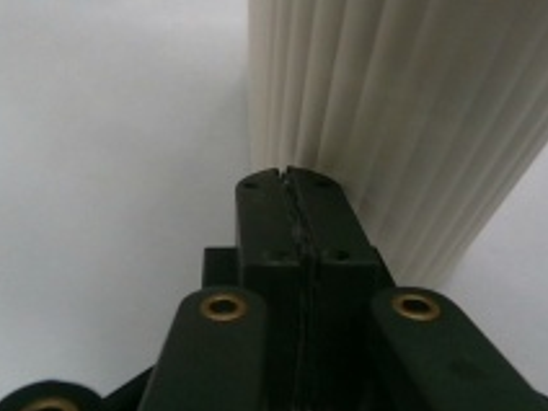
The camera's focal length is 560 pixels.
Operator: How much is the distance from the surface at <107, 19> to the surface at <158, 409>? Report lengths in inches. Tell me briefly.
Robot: The 3D distance between the surface at <107, 19> and the surface at <158, 409> comes to 6.5 in.
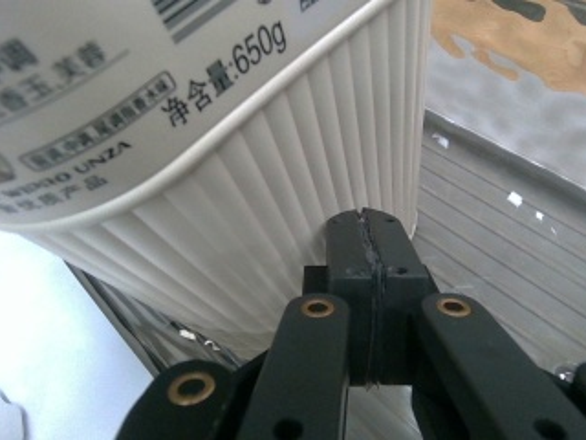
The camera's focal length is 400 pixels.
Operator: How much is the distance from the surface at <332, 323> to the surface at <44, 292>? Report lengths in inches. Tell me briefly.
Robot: The 3D distance between the surface at <332, 323> and the surface at <44, 292> comes to 7.1 in.
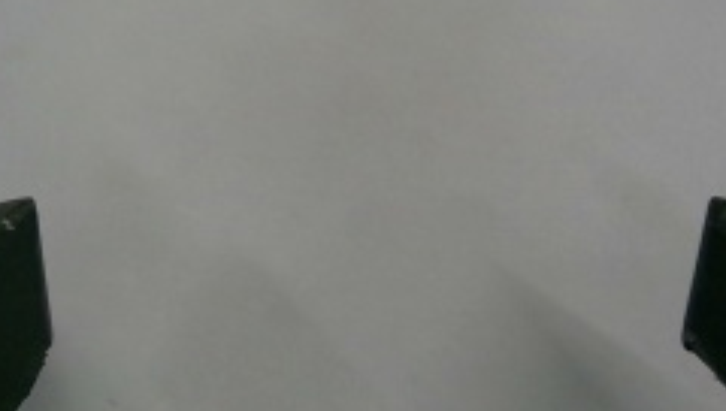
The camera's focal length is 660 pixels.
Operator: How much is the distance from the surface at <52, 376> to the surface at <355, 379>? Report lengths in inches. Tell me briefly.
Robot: The 3D distance between the surface at <52, 376> and the surface at <355, 379> comes to 2.1 in.
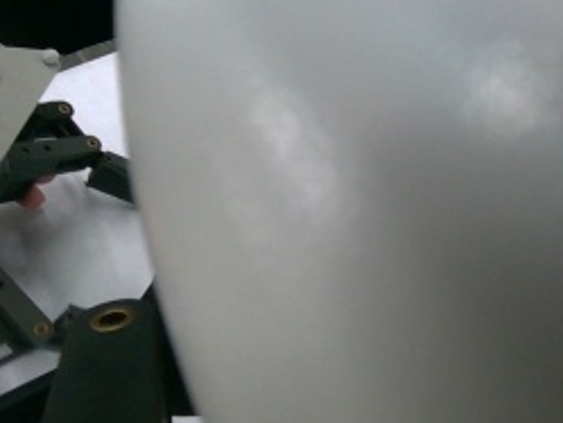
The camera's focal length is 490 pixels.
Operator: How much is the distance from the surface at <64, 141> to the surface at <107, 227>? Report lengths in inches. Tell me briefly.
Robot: The 3D distance between the surface at <64, 141> and the surface at <107, 227> comes to 2.2 in.
